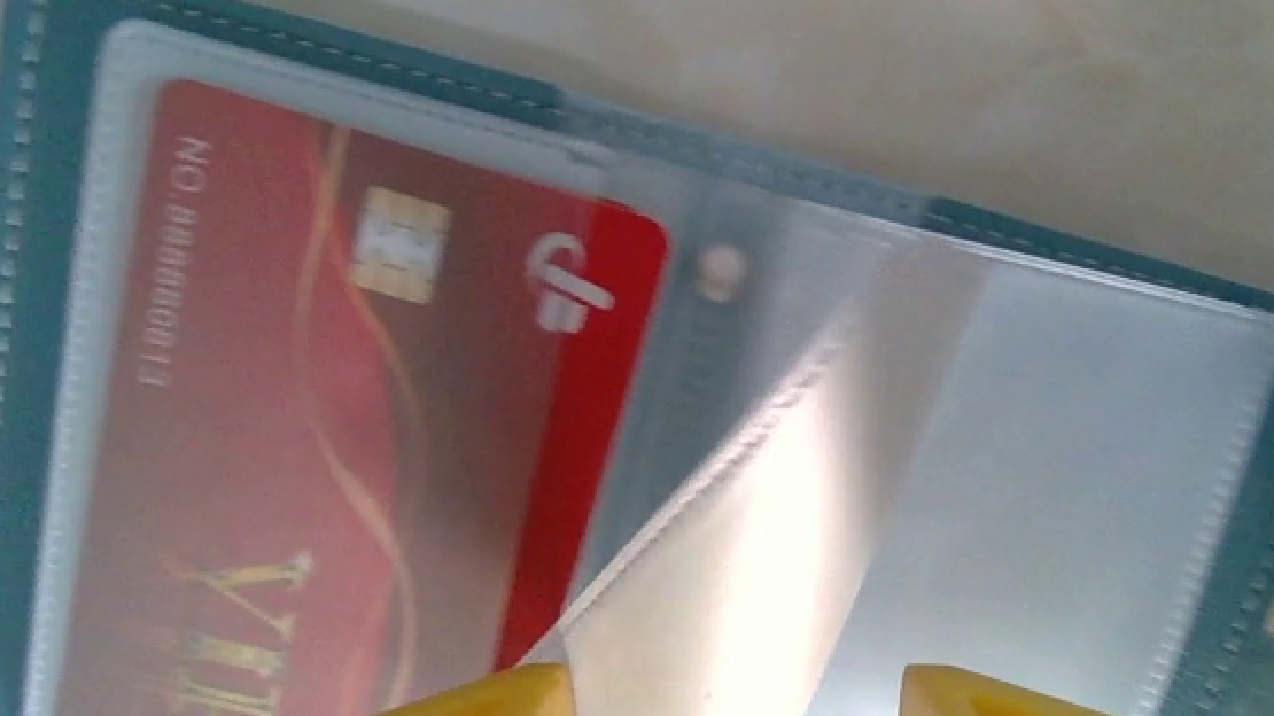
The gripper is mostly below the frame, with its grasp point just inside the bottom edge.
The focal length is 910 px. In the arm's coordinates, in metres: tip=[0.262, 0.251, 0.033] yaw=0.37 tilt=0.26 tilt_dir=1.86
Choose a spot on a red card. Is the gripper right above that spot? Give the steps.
Red card: at (345, 453)
Going straight down, the gripper lands at: (737, 642)
Error right in the image ≈ -0.043 m
Error up in the image ≈ 0.024 m
Image right, in the arm's axes = (cos(yaw), sin(yaw)) = (cos(0.37), sin(0.37)) = (0.932, 0.362)
Image up, in the arm's axes = (-sin(yaw), cos(yaw)) = (-0.362, 0.932)
Move = error right * image right + error up * image up = -0.043 * (0.932, 0.362) + 0.024 * (-0.362, 0.932) = (-0.049, 0.007) m
Goal = tip + move = (0.262, 0.251) + (-0.049, 0.007) = (0.213, 0.258) m
Length of the move = sqrt((-0.049)^2 + 0.007^2) = 0.049 m
Lined up (within 0.02 m)? 0.049 >= 0.02, so no
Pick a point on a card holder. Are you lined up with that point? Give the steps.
Card holder: at (1080, 476)
Going straight down, the gripper lands at: (737, 642)
Error right in the image ≈ 0.041 m
Error up in the image ≈ 0.020 m
Image right, in the arm's axes = (cos(yaw), sin(yaw)) = (cos(0.37), sin(0.37)) = (0.932, 0.362)
Image up, in the arm's axes = (-sin(yaw), cos(yaw)) = (-0.362, 0.932)
Move = error right * image right + error up * image up = 0.041 * (0.932, 0.362) + 0.020 * (-0.362, 0.932) = (0.031, 0.033) m
Goal = tip + move = (0.262, 0.251) + (0.031, 0.033) = (0.293, 0.284) m
Length of the move = sqrt(0.031^2 + 0.033^2) = 0.045 m
Lined up (within 0.02 m)? 0.045 >= 0.02, so no
